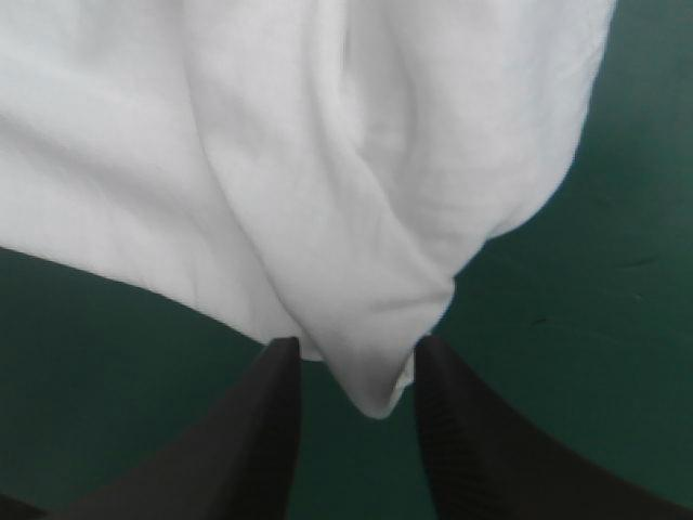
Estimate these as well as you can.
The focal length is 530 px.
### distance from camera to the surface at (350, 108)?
13.0 cm

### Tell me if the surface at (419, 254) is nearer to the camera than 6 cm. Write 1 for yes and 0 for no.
0

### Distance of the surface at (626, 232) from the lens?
14.2 cm

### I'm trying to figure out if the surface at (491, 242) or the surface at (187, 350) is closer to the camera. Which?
the surface at (491, 242)

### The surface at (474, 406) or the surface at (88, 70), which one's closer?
the surface at (474, 406)

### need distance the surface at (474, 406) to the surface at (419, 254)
5.4 cm

